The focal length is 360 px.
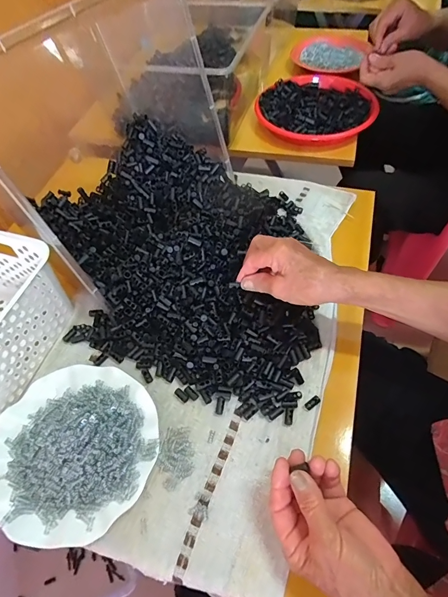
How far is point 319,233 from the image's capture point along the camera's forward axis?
560 millimetres

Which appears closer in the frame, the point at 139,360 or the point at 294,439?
the point at 294,439

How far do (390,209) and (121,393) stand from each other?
0.698 meters

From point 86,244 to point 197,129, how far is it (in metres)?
0.382

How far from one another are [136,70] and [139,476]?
85.8 centimetres

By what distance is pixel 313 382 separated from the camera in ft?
1.384

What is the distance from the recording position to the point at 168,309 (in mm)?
472

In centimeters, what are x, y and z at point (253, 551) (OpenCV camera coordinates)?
(2.9, 24.5, 32.6)

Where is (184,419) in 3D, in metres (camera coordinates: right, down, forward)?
(-0.046, 0.142, 0.410)

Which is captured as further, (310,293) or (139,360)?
(139,360)

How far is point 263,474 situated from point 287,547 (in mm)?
77

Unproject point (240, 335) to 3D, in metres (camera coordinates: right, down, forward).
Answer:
(0.022, 0.047, 0.441)

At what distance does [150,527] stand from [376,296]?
1.090 feet

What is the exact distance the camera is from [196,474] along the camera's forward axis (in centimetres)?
37.1

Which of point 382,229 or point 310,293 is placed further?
point 382,229

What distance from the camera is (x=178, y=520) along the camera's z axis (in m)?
0.347

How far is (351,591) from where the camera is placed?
257 millimetres

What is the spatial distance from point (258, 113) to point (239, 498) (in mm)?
684

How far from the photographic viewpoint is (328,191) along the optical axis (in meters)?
0.614

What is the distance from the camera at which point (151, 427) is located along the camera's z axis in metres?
0.388

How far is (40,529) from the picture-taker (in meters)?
0.341

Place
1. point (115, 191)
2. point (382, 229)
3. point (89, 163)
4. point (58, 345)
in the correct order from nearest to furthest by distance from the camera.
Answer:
point (58, 345), point (115, 191), point (89, 163), point (382, 229)

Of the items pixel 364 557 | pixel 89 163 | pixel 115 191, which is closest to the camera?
pixel 364 557
